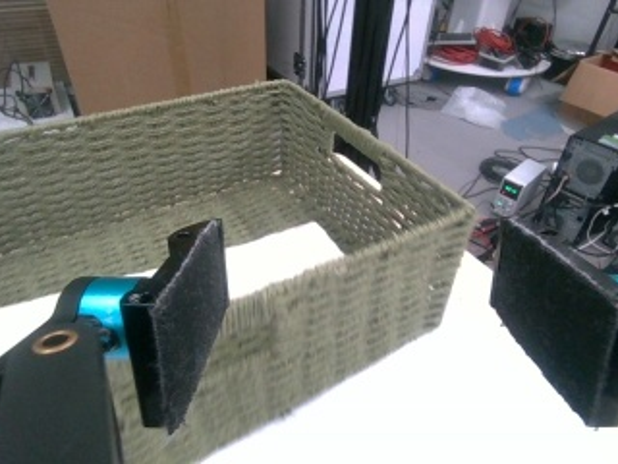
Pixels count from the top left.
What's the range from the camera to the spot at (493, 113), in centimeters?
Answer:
226.4 centimeters.
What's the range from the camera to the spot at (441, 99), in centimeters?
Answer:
243.4 centimeters.
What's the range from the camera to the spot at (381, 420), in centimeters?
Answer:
28.6 centimeters.
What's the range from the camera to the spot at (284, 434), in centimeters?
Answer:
27.7 centimeters.
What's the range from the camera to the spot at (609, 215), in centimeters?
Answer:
136.0 centimeters.
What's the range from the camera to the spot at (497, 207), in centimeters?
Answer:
151.9 centimeters.
